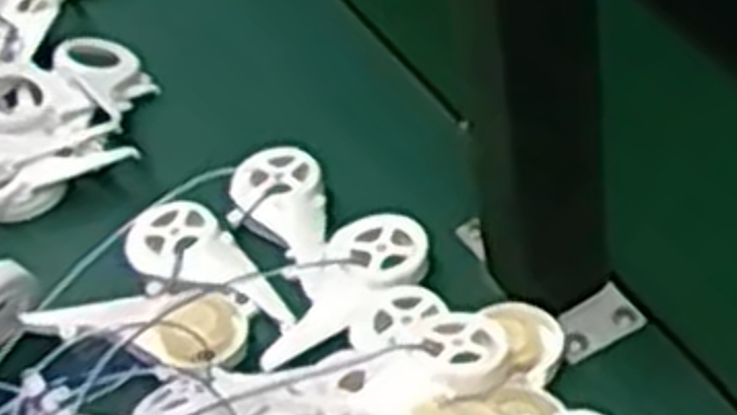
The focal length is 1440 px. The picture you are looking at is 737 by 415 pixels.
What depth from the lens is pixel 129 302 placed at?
0.65 meters

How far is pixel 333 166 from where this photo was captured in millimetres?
710

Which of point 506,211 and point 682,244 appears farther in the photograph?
point 682,244

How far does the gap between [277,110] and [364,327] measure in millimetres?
168

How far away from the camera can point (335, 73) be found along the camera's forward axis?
75.3 cm

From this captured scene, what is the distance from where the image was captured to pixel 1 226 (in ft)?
2.33

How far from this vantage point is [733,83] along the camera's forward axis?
0.82m

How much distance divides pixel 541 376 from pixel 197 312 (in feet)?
0.50

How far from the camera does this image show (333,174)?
2.300 ft

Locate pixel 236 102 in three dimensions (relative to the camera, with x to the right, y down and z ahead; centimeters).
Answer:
(-6.9, -5.5, 76.1)

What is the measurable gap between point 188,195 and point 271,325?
83 millimetres

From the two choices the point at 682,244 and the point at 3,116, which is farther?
the point at 682,244

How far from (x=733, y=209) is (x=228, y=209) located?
323 mm

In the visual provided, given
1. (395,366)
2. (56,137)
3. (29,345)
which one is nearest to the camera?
(395,366)

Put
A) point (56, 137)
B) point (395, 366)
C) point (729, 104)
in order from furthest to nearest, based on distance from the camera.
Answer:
point (729, 104) > point (56, 137) > point (395, 366)

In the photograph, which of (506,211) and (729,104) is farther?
(729,104)

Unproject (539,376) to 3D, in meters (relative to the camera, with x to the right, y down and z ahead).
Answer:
(0.071, 0.070, 0.589)

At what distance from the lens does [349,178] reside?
2.304ft

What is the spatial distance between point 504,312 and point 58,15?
1.135ft

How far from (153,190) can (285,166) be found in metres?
0.06

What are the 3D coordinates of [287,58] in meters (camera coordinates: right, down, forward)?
(-0.042, -0.079, 0.769)

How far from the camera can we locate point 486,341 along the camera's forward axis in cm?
57.8

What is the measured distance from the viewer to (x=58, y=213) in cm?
71.3
